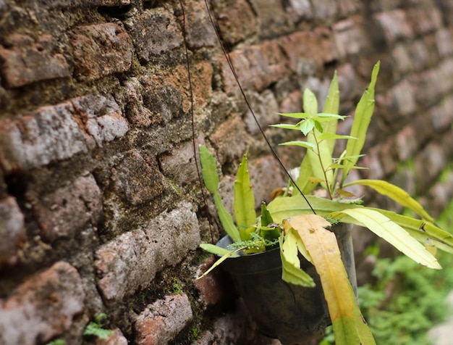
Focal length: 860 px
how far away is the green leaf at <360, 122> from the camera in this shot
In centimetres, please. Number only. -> 142.7
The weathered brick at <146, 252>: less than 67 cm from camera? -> nope
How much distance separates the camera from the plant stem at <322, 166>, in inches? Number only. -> 51.7
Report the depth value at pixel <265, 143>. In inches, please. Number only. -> 62.1
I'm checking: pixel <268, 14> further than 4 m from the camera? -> nope
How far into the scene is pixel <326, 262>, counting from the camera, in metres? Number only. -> 1.179
